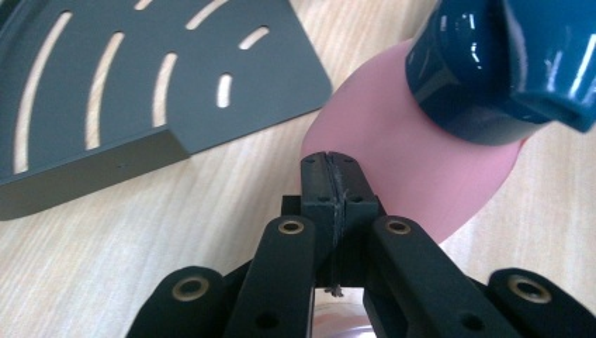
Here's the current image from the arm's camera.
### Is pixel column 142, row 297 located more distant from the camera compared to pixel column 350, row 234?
yes

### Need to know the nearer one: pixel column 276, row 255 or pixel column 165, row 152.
pixel column 276, row 255

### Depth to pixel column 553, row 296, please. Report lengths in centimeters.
approximately 6 cm

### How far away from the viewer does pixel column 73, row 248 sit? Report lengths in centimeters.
approximately 17 cm

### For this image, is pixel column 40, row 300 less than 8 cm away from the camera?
no

